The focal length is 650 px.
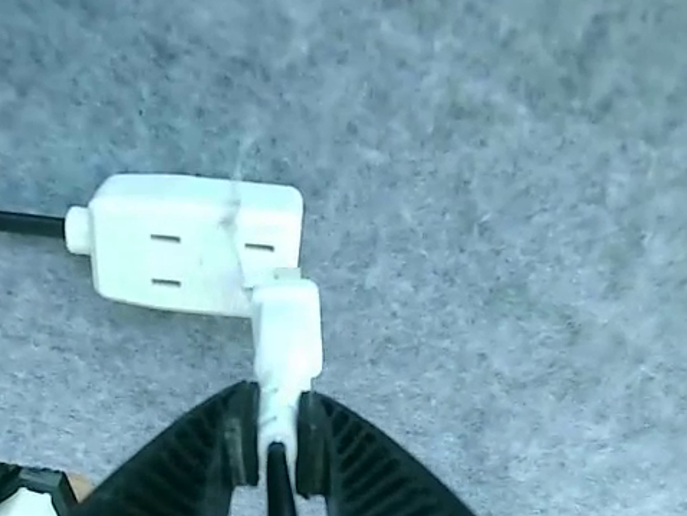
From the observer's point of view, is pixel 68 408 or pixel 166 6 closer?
pixel 166 6

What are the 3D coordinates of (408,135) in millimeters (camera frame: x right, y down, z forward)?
(15, -29, 156)

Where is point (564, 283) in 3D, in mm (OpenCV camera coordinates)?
(60, 7, 177)

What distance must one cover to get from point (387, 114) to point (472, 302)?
58 millimetres

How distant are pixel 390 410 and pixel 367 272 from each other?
48mm

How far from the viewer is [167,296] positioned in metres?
0.158

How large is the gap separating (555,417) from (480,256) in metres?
0.063

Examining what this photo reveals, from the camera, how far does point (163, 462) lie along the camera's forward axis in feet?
0.335

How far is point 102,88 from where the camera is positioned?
0.149 meters

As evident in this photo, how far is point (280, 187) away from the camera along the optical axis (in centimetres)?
15.8

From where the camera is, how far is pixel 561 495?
0.215 meters

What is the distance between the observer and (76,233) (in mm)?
155

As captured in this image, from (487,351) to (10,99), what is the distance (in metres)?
0.139

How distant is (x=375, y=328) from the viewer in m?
0.180

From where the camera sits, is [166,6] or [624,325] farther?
[624,325]

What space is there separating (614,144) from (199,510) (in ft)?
0.412

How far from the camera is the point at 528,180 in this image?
16.2 centimetres

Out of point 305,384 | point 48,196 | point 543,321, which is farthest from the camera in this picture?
point 543,321

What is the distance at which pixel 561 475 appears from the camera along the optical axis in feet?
0.690

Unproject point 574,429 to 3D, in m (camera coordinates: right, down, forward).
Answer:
(0.071, 0.053, 0.201)

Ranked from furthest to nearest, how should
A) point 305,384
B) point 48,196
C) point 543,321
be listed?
point 543,321 → point 48,196 → point 305,384

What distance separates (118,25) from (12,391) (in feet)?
0.362
